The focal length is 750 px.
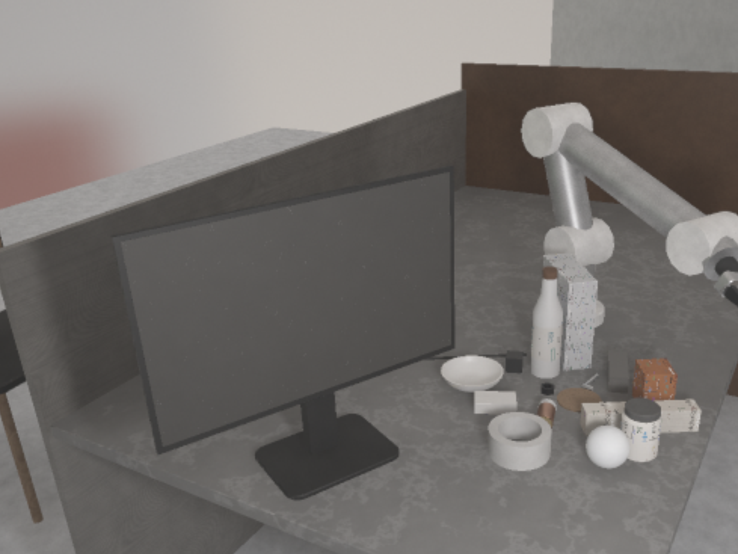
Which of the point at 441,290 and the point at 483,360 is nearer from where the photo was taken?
the point at 441,290

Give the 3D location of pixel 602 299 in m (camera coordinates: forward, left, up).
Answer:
(1.869, -0.592, -0.057)

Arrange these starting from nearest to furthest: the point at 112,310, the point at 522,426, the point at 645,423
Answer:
1. the point at 645,423
2. the point at 522,426
3. the point at 112,310

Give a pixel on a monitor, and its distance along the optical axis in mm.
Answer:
[292,317], 1196 mm

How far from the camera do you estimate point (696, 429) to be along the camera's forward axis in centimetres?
132.2

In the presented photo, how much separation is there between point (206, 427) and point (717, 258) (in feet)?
3.237

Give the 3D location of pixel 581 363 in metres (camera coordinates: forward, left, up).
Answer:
(1.549, -0.447, -0.180)

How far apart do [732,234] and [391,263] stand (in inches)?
27.16

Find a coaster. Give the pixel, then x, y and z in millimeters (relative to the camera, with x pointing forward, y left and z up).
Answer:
(574, 399), at (1442, -402, -239)

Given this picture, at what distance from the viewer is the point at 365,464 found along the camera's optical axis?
128.1cm

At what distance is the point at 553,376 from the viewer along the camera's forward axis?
152.9cm

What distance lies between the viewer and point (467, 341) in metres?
1.699

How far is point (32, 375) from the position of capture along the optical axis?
1425 mm

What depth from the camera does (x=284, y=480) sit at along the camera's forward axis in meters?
1.253

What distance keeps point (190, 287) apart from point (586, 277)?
0.807 meters

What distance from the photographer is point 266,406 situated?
122.2 cm

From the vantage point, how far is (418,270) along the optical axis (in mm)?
1303

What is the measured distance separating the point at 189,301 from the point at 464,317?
2.865 ft

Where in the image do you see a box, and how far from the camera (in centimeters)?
(654, 379), 136.3 centimeters

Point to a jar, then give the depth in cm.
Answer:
[642,427], 122.0 cm
